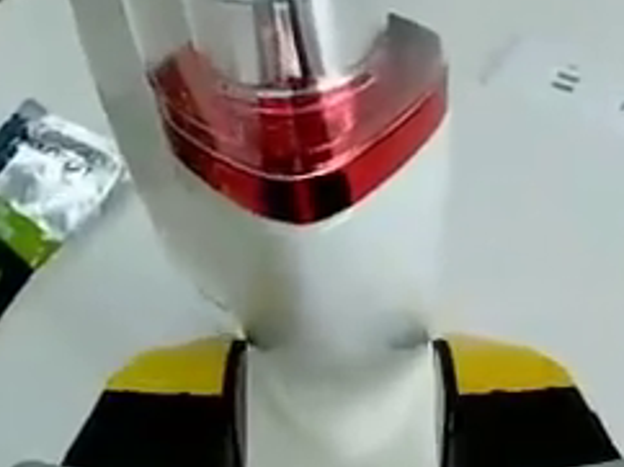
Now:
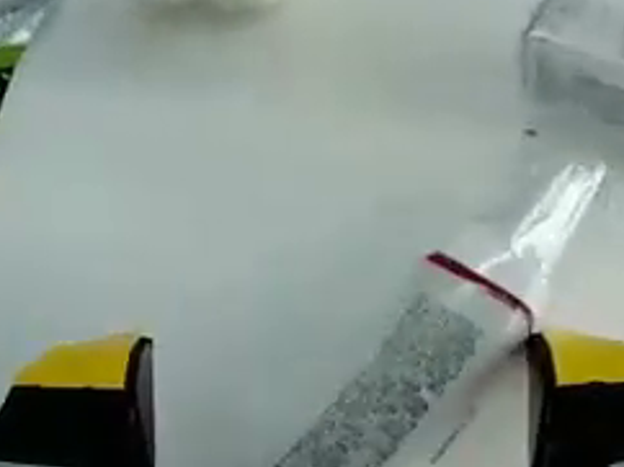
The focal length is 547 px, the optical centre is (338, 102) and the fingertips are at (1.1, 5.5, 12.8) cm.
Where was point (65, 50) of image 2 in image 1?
[89, 288]
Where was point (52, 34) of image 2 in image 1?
[92, 249]
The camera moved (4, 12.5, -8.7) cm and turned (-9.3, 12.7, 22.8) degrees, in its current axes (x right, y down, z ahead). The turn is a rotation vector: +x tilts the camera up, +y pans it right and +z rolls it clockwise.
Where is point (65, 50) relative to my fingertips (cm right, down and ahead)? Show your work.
Same point in image 1: (89, 288)
Lens distortion: too large to triangulate
Estimated depth ≈ 28.2 cm
Right of the camera ≈ -15.5 cm
Down from the camera ≈ -3.0 cm
Offset = (right, down, depth) − fingertips = (-15.5, -3.0, 28.2) − (1.1, 5.5, 12.8) = (-16.6, -8.5, 15.4) cm
Is that point where the fingertips would close? no
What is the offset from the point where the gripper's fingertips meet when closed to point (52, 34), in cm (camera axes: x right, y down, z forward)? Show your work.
Same point in image 1: (92, 249)
Lens distortion: too large to triangulate
Estimated depth ≈ 29.8 cm
Right of the camera ≈ -17.4 cm
Down from the camera ≈ -4.1 cm
Offset = (right, down, depth) − fingertips = (-17.4, -4.1, 29.8) − (1.1, 5.5, 12.8) = (-18.5, -9.6, 17.0) cm
Is that point where the fingertips would close? no
